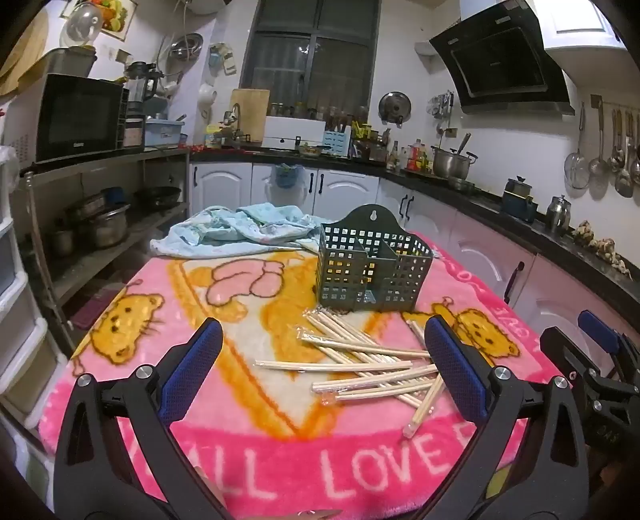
- Quick check: how far is the point at (253,272) from the point at (216,233) (millimetres)? A rough figure will do.
- Around 156 millimeters, point to point.
- Work out how much farther the point at (191,225) lies from the camera than the point at (111,316) does. (Unit: millimetres) A rough figure will do.
- By about 317 millimeters.
- Do you think the point at (216,233) or the point at (311,197) is closer to the camera?
- The point at (216,233) is closer to the camera.
- From where the camera stands, is the point at (385,47) or the point at (253,272) closer?
- I'd say the point at (253,272).
- From the camera, how far is the point at (250,270) (millimetres)? A rough figure will do.
- Close to 470 millimeters.
